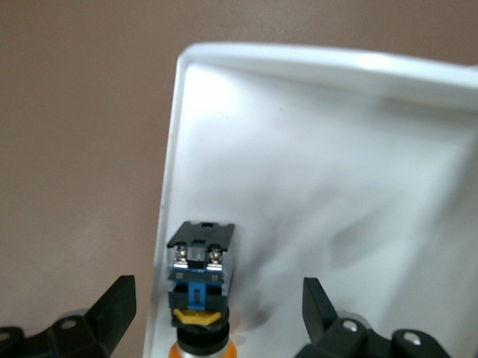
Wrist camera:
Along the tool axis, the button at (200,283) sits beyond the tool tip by 7 millimetres.
